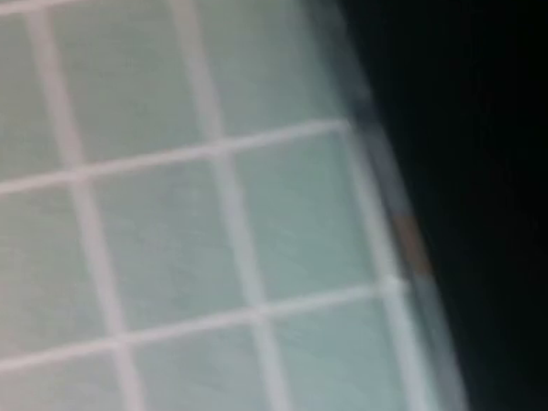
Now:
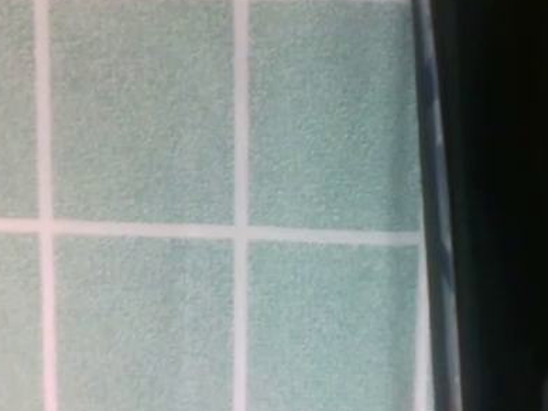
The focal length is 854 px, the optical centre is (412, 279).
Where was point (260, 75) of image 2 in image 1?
[201, 32]
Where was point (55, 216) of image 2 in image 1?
[73, 168]
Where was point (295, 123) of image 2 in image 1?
[234, 61]
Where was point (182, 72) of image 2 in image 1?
[145, 42]
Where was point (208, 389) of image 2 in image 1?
[215, 273]
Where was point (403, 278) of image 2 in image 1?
[339, 157]
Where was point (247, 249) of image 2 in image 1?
[220, 161]
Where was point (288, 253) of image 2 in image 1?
[251, 157]
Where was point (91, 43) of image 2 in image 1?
[74, 36]
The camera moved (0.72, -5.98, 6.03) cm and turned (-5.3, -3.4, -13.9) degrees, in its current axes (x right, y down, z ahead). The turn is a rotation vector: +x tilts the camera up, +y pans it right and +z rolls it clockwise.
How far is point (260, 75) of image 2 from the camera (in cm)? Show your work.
In image 1: (201, 32)
Lens distortion: small
Corrected for the turn = (201, 32) rotated by (5.3, 3.4, 13.9) degrees = (324, -91)
Parallax in y = -91 - 75 = -166 px
Pixels from centre = -91 - 279 = -370 px
Depth = (focal length × move down - pixels from centre × move ahead) / parallax = (854 × (-5.98) - (-370) × 6.03) / (-166) = (-5106.92 - (-2231.1)) / (-166) = -2875.82 / (-166) = 17.3 cm
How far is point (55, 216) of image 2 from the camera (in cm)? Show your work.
In image 1: (73, 168)
Lens distortion: small
Corrected for the turn = (73, 168) rotated by (5.3, 3.4, 13.9) degrees = (169, 18)
Parallax in y = 18 - 216 = -198 px
Pixels from centre = 18 - 279 = -261 px
Depth = (focal length × move down - pixels from centre × move ahead) / parallax = (854 × (-5.98) - (-261) × 6.03) / (-198) = (-5106.92 - (-1573.83)) / (-198) = -3533.09 / (-198) = 17.8 cm
